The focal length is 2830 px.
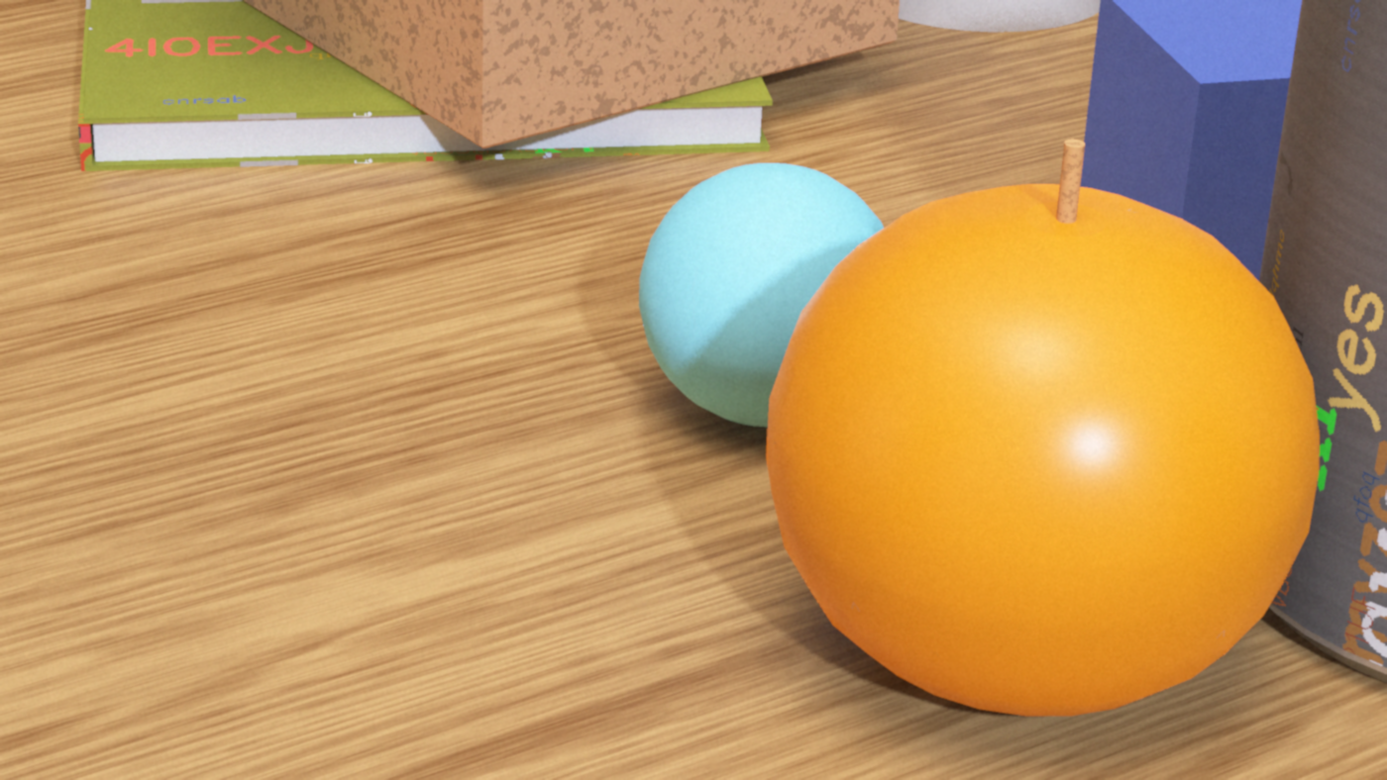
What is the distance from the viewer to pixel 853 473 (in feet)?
1.12

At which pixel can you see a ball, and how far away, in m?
(743, 278), 0.409 m

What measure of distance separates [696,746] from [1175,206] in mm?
151

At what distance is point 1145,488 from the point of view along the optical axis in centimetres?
33.1

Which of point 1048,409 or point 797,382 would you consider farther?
point 797,382

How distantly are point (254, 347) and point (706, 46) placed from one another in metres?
0.11

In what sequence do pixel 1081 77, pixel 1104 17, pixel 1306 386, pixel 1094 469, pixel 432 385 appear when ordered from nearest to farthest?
1. pixel 1094 469
2. pixel 1306 386
3. pixel 432 385
4. pixel 1104 17
5. pixel 1081 77

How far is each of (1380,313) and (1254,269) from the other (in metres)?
0.12

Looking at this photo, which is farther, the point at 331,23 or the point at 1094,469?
the point at 331,23

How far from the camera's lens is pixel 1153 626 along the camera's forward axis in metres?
0.34

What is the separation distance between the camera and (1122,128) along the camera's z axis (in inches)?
18.99

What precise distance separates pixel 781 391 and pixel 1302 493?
66mm

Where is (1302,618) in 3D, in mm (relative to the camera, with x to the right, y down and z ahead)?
(82, 31, 380)

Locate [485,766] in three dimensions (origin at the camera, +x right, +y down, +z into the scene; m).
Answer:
(-0.026, 0.047, 0.354)

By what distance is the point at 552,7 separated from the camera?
491 mm

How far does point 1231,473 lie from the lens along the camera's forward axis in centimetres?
33.6

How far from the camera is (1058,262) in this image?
34.1cm

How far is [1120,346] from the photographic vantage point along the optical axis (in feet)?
1.09
